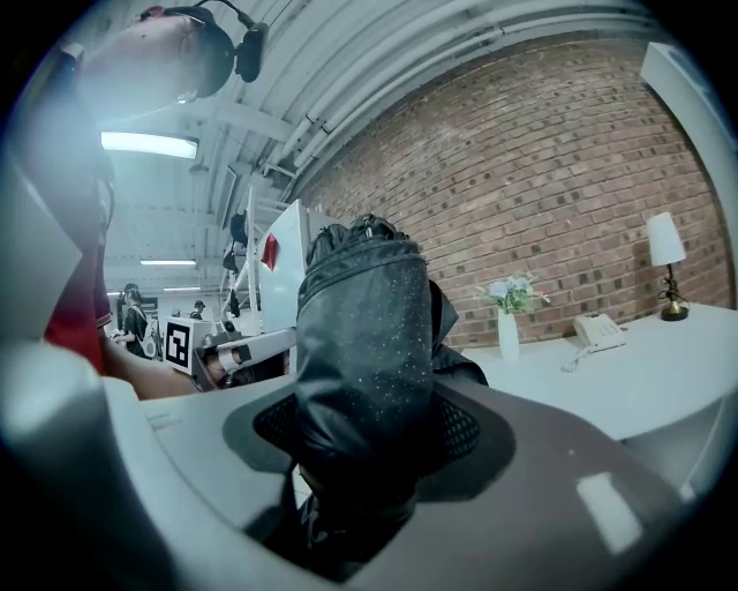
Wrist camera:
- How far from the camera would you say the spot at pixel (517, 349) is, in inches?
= 20.0
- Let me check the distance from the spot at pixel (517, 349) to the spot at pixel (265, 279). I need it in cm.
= 118.5
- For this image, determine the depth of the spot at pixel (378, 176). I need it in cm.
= 112.3
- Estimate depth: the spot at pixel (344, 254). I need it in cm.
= 8.8
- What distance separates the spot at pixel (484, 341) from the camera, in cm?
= 73.4
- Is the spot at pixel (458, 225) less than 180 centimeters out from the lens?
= yes
